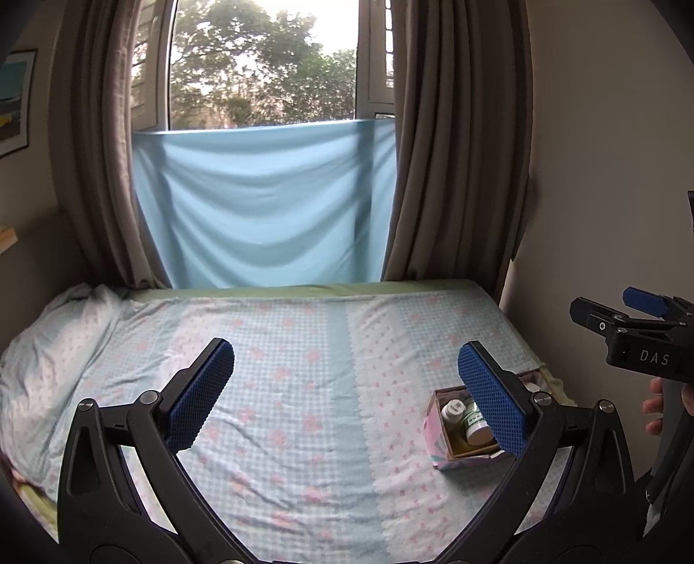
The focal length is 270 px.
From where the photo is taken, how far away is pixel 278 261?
1210mm

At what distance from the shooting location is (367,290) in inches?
39.42

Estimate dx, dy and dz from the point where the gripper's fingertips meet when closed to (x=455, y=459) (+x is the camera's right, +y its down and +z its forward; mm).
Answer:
(207, 337, 252)

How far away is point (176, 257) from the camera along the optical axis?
1.135 m

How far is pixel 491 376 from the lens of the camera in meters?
0.082

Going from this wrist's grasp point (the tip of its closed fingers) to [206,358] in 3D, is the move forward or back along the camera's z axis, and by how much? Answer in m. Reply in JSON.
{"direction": "back", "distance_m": 0.039}

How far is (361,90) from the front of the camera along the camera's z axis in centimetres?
91.3

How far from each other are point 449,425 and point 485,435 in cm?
8.7

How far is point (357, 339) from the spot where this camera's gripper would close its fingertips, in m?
0.691

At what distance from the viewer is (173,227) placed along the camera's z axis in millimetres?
1063

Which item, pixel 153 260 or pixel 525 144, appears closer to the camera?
pixel 525 144

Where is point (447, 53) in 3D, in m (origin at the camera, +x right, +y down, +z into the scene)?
(0.341, -0.726, 0.652)

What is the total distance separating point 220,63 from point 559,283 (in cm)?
159.8

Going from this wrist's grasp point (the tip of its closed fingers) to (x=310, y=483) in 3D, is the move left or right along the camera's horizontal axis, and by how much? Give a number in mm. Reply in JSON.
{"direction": "left", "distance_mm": 75}

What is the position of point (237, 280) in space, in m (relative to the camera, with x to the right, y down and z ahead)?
(-0.540, 0.074, 1.230)

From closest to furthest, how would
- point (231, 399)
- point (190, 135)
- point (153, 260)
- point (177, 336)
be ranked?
point (231, 399), point (177, 336), point (190, 135), point (153, 260)

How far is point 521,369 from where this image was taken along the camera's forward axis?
635mm

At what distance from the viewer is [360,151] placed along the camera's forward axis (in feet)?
3.359

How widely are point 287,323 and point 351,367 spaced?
0.263 meters

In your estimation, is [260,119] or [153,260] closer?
[260,119]

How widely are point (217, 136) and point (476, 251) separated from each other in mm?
1213

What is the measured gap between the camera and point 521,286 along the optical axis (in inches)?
38.37

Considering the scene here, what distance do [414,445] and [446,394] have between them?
0.461ft

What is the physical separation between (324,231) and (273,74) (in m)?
0.732

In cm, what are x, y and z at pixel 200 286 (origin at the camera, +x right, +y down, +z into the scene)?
(-75.5, 10.4, 122.1)

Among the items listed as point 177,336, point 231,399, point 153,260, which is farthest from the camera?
point 153,260
